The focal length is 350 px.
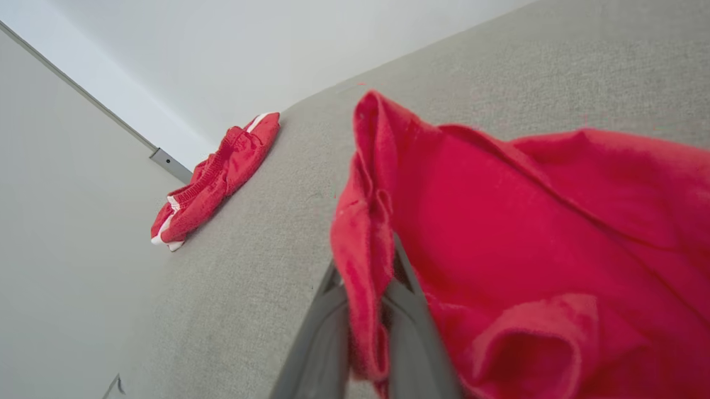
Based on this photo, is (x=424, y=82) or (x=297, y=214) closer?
(x=297, y=214)

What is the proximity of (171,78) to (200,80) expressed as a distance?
112mm

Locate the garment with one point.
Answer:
(601, 232)

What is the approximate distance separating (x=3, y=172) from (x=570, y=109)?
1.129 metres

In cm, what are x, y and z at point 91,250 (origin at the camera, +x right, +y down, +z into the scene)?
(-70.6, 13.8, 96.6)

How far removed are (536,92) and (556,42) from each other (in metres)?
0.069

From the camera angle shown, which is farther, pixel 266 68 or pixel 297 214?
pixel 266 68

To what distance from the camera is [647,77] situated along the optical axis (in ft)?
0.631

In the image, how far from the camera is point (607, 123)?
0.615 feet

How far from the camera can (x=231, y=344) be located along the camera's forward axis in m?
0.277

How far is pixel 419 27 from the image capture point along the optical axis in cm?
57.5

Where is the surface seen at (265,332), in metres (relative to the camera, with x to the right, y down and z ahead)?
(-0.065, 0.098, 0.259)

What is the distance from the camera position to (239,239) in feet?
1.209

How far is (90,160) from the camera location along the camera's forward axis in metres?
1.017

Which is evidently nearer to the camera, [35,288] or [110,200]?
[35,288]

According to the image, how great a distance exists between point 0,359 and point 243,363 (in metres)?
0.868

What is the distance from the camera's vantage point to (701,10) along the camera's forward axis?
20.4 cm

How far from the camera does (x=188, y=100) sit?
104.4cm
